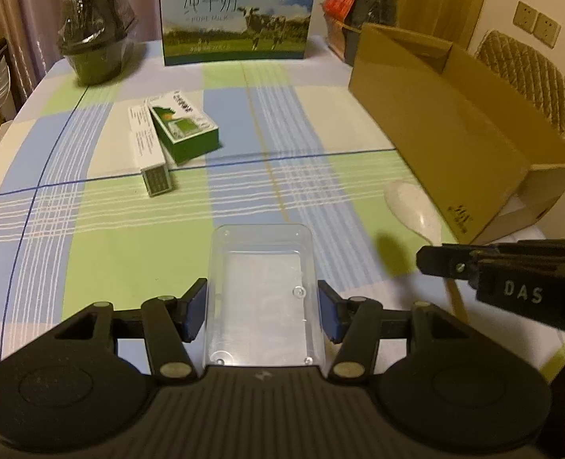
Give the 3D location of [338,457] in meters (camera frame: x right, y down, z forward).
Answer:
(0.010, 0.039, 0.039)

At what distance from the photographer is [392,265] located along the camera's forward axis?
27.4 cm

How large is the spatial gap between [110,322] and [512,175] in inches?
12.01

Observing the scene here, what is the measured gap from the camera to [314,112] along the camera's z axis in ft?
1.35

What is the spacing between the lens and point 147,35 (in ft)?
3.66

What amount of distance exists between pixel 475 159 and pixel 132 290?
348mm

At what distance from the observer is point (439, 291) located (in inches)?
10.23

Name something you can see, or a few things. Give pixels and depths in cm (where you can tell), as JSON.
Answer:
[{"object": "wrapped black bowl", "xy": [94, 49], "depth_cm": 34.0}, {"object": "green carton", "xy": [183, 128], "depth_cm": 30.7}, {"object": "milk case", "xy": [237, 17], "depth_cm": 42.0}, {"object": "long white carton", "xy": [146, 140], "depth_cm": 27.9}, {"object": "clear plastic box", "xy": [261, 279]}, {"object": "spoon", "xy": [412, 208], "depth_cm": 19.8}]

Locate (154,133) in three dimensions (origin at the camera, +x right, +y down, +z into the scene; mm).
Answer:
(-138, -103, 286)

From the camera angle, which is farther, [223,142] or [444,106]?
[223,142]

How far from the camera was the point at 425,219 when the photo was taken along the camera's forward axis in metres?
0.19

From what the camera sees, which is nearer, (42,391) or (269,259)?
(42,391)

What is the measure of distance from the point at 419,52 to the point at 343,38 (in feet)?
0.54

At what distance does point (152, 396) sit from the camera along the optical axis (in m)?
0.05

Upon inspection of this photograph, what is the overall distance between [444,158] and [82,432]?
36.1 centimetres

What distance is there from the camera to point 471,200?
10.53 inches

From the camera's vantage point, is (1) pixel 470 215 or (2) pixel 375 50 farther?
(2) pixel 375 50

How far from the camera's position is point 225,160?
0.33 metres
